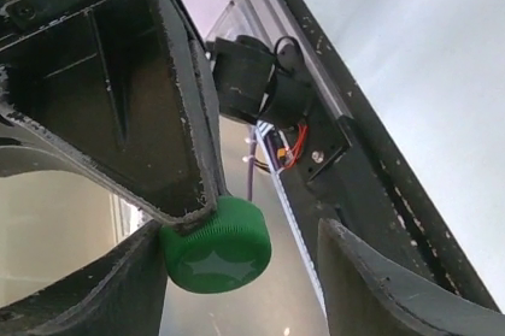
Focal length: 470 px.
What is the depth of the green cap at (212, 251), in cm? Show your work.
Actual span ≈ 2.9 cm
Edge pixels: (170, 274), (264, 224)
Span in pixels = √((264 − 170)² + (274 − 224)²) = 106 px
Distance = focal length × actual span ÷ span in pixels = 470 × 2.9 ÷ 106 = 12.9 cm
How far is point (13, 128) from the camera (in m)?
0.160
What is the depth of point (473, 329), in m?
0.063
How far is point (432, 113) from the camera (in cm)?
44.6
